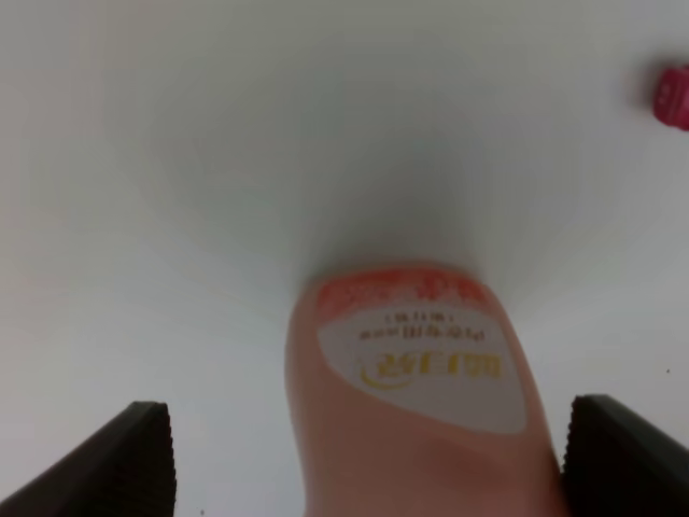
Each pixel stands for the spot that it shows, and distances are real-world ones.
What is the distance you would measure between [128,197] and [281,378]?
0.059m

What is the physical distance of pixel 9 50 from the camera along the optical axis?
130mm

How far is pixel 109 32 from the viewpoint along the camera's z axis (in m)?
0.129

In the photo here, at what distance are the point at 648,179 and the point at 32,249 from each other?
5.52 inches

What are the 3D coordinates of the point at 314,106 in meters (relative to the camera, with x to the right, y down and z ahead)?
(-0.007, -0.033, 0.137)

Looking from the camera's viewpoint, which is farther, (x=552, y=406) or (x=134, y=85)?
(x=552, y=406)

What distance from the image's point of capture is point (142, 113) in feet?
0.449

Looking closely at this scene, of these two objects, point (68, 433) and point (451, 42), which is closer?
point (451, 42)

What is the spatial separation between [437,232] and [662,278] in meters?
0.057

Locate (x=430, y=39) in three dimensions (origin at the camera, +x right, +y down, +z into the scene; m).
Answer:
(0.016, -0.045, 0.132)

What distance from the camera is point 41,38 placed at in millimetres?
129

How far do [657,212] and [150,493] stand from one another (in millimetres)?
123

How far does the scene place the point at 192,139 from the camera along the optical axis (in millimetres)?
140

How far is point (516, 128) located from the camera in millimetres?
141

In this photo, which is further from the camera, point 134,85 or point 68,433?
point 68,433

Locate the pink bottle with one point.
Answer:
[409, 365]

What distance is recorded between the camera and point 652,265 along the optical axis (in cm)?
15.9

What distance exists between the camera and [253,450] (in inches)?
7.14
